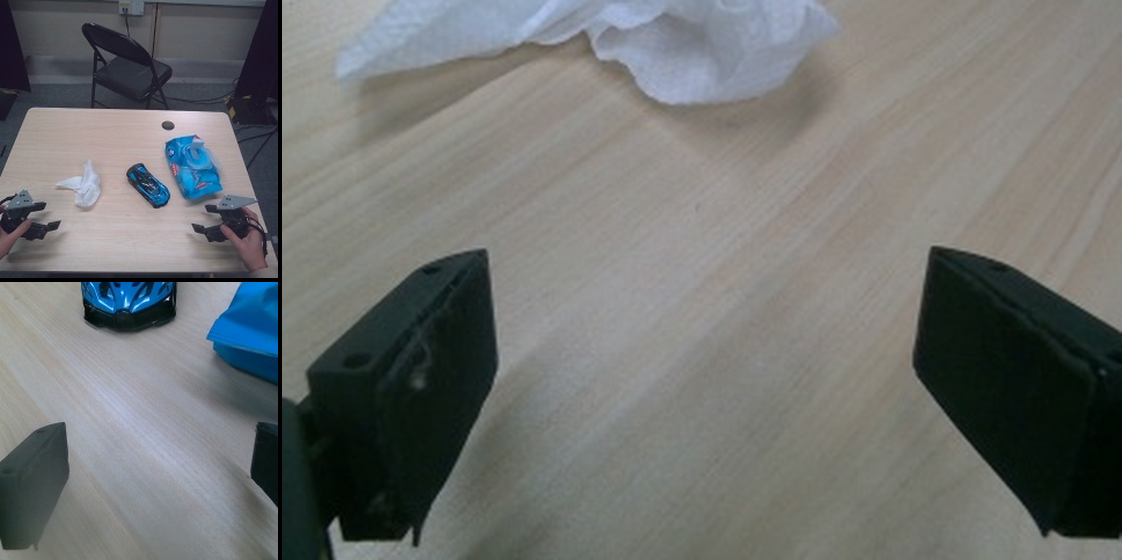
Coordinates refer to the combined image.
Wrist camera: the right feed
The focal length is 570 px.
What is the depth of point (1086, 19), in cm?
21.5
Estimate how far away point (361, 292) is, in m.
0.126
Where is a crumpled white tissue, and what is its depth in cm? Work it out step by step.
Position in the image: (621, 3)
Opposite edges: (377, 18), (832, 18)
Span in the image = 832 - 377 = 455 px
Real span ~ 12.6 cm
Depth = focal length * real span / span in the image = 570 * 12.6 / 455 = 15.8 cm
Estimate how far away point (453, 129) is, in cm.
15.2
